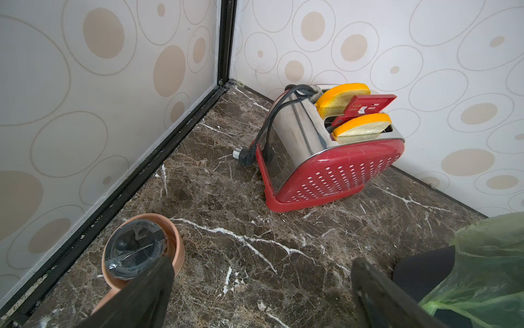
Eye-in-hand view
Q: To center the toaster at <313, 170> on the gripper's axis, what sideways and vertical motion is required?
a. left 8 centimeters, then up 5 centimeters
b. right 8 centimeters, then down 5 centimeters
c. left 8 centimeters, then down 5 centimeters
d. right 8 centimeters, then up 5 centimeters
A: b
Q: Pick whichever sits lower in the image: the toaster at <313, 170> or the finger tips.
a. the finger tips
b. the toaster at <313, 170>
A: a
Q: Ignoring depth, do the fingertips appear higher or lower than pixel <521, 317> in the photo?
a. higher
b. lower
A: a
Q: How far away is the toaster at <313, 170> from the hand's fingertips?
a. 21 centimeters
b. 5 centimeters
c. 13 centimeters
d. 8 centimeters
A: a
